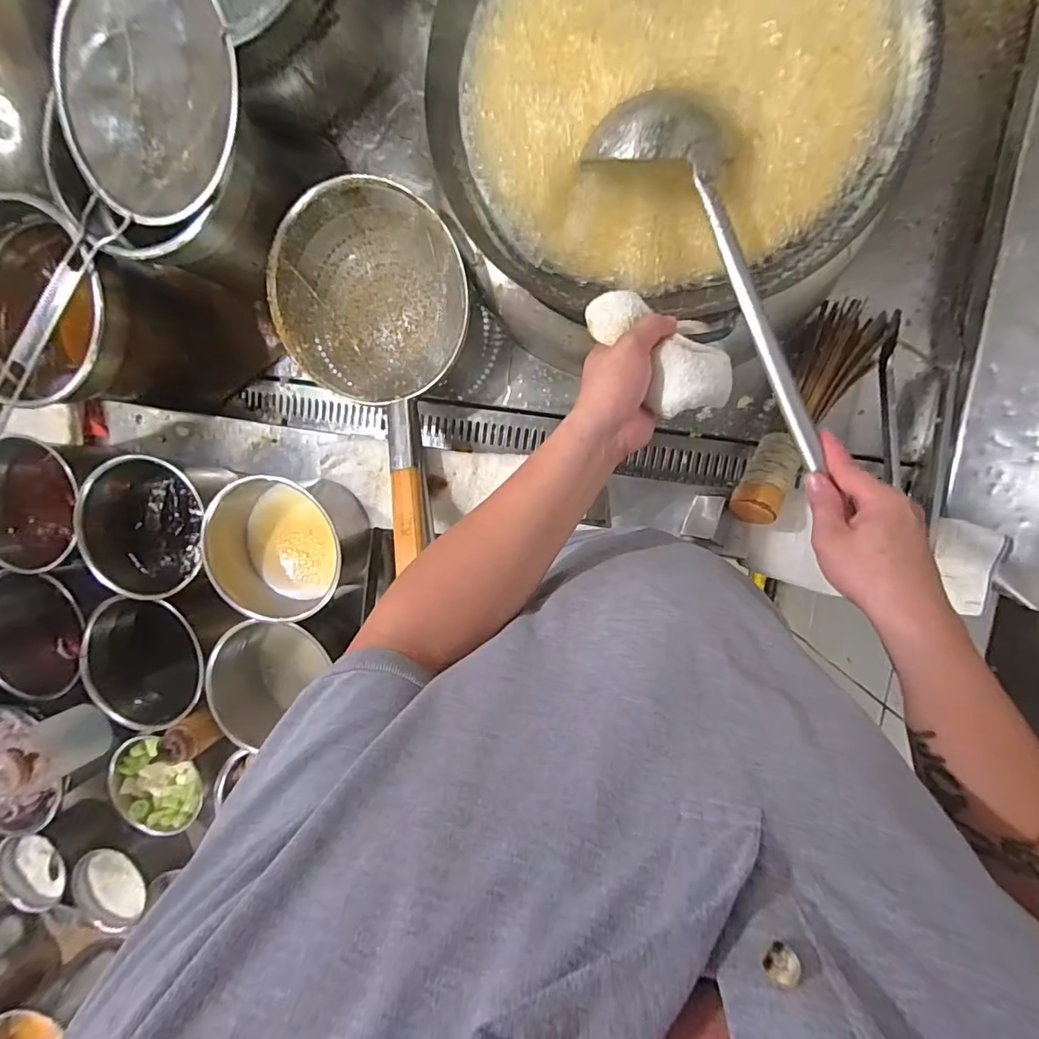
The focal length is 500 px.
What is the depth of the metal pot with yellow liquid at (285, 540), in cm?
64.1
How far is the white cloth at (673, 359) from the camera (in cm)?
42.6
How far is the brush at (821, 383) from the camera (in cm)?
58.4
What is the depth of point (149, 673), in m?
0.633
